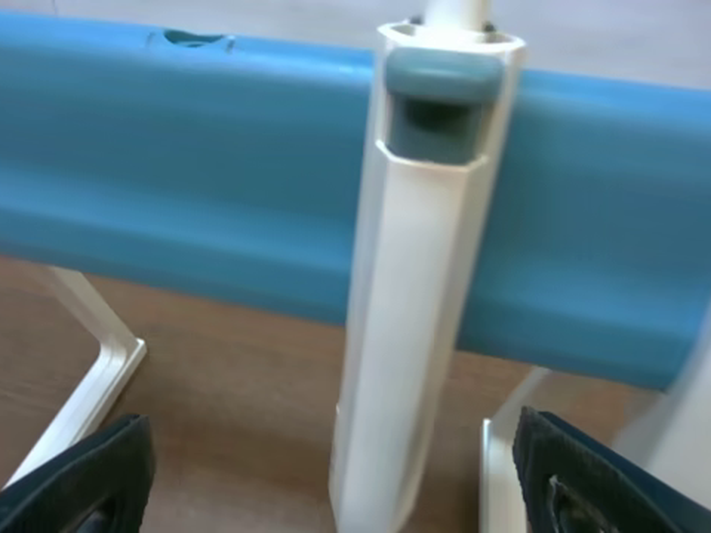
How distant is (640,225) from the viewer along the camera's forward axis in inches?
4.45

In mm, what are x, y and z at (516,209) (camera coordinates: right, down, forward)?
(38, -14, 116)

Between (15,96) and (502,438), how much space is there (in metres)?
0.315

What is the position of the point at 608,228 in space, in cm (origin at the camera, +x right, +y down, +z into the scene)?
(5.9, -0.9, 11.5)

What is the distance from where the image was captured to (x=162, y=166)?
0.418 feet

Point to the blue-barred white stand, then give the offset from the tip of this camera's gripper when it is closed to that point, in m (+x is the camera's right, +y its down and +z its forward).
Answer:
(89,165), offset (-0.070, -0.059, 0.033)

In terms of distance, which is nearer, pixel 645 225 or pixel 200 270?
pixel 645 225

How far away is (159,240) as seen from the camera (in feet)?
0.458

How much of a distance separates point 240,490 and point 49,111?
10.40 inches

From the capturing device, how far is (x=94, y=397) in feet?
1.105

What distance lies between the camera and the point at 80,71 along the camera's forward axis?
120 mm

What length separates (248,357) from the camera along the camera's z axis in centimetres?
39.2

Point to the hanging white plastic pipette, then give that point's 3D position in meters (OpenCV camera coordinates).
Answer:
(421,267), at (0.014, 0.000, 0.106)

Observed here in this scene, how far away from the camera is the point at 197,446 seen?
13.12 inches

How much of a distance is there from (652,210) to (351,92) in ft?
0.238

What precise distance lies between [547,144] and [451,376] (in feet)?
1.008

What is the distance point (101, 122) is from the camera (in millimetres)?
125

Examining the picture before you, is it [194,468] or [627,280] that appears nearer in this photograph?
[627,280]

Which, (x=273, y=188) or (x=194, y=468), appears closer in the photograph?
(x=273, y=188)
